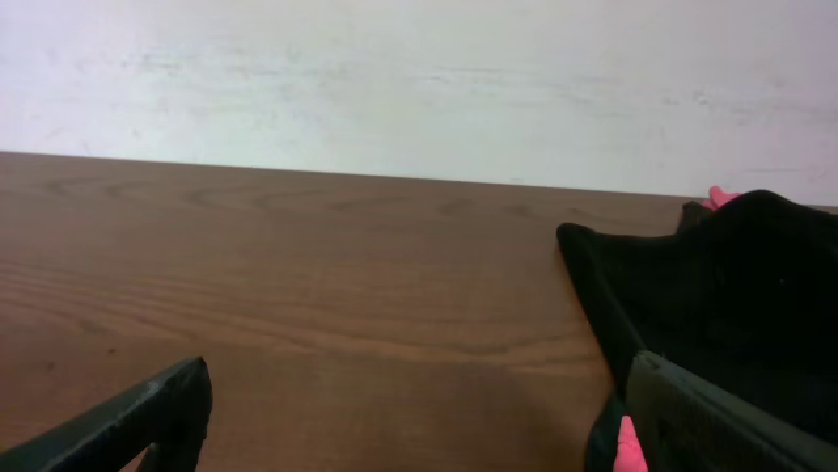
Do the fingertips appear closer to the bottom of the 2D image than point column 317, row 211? yes
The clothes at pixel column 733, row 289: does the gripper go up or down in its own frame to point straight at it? down
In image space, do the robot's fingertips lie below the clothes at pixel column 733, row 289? yes
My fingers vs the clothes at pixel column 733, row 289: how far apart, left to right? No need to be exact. 29 cm right
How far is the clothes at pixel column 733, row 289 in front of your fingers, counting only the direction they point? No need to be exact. about 26 cm
